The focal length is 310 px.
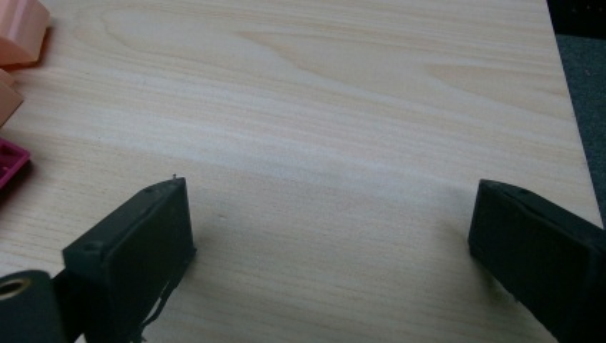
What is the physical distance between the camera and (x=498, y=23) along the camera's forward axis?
14.9 cm

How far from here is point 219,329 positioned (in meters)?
0.088

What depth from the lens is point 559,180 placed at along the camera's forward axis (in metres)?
0.110

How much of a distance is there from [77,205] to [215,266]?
2.12 inches

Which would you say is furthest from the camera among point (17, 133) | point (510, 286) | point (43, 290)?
point (17, 133)

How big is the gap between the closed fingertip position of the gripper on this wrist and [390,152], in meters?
0.028

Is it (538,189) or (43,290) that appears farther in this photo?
(538,189)

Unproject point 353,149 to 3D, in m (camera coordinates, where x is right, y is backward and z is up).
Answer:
(0.019, -0.116, 0.008)

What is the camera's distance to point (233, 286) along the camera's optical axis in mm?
93

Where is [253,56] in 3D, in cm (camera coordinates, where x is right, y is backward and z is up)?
(-2.2, -13.8, 5.1)

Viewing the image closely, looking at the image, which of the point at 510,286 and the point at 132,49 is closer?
the point at 510,286

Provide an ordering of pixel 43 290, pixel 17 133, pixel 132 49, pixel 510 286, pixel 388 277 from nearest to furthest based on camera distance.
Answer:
pixel 43 290 → pixel 510 286 → pixel 388 277 → pixel 17 133 → pixel 132 49

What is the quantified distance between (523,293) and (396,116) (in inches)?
2.90

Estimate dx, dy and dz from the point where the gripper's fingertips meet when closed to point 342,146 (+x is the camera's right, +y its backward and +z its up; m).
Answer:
(0.006, -0.004, 0.016)

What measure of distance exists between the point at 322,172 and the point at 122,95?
9.0 centimetres

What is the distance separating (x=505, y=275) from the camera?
0.247ft

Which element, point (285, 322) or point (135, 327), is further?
point (285, 322)

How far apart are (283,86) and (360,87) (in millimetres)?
32

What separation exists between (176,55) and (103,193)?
69mm

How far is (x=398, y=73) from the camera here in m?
0.134

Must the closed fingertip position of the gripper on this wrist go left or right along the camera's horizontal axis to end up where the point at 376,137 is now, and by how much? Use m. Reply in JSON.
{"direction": "right", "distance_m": 0.019}

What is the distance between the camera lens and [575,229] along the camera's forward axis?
6.0 cm

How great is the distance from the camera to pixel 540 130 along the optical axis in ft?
0.393

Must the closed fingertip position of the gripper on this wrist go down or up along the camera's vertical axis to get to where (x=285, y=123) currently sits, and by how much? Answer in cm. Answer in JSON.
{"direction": "up", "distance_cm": 2.5}

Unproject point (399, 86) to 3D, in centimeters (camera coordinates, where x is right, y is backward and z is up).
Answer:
(4.1, -13.0, 3.6)

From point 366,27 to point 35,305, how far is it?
15.2 centimetres

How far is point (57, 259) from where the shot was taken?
9.7 centimetres
